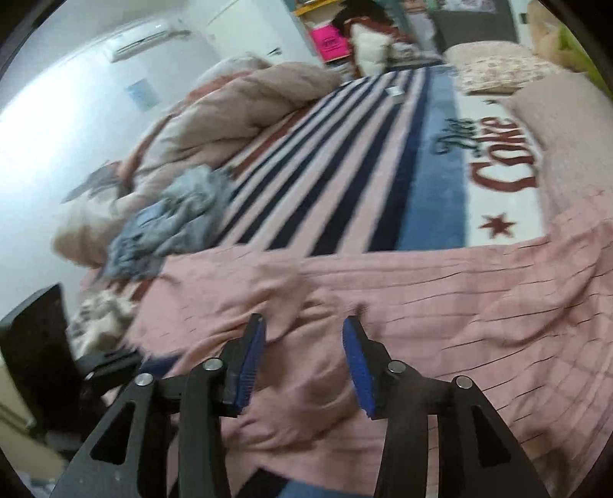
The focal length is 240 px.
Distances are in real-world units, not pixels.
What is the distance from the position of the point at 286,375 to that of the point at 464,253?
0.169 m

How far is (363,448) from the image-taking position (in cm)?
10.9

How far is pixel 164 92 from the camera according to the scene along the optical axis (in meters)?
1.949

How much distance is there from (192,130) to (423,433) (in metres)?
0.793

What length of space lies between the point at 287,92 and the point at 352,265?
0.746 metres

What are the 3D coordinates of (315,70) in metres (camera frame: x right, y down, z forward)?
(0.054, -0.741, 0.692)

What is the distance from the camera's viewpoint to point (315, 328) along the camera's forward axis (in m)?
0.164

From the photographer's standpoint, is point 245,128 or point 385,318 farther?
point 245,128

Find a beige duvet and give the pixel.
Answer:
(238, 104)

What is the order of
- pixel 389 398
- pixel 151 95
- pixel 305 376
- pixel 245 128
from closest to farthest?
pixel 389 398 → pixel 305 376 → pixel 245 128 → pixel 151 95

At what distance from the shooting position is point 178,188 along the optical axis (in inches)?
18.30

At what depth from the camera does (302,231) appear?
295mm

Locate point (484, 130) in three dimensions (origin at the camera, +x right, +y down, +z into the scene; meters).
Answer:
(0.294, -0.210, 0.248)

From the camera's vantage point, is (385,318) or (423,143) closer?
(385,318)

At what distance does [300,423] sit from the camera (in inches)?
4.89

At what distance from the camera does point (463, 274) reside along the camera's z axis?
0.152 m

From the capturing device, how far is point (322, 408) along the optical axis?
0.125 meters

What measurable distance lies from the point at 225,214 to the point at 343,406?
39.7cm
